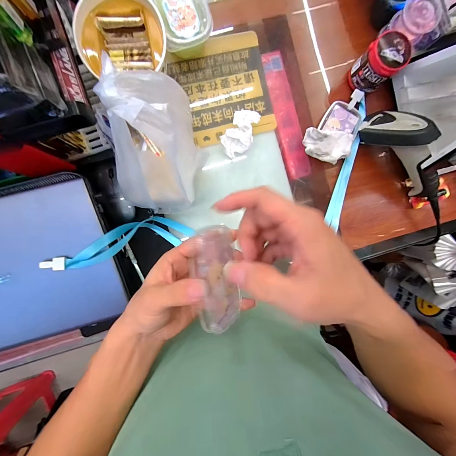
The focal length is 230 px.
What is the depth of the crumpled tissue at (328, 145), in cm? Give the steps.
Edges: (303, 138), (350, 151)
Physical span ≈ 9.1 cm
Apparent span = √((350 − 303)² + (151 − 138)²) = 49 px
Depth = focal length × physical span / apparent span = 230 × 9.1 / 49 = 42.7 cm
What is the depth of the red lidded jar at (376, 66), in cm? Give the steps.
Edges: (349, 86), (408, 40)
Physical span ≈ 13.3 cm
Apparent span = √((408 − 349)² + (86 − 40)²) = 75 px
Depth = focal length × physical span / apparent span = 230 × 13.3 / 75 = 40.8 cm
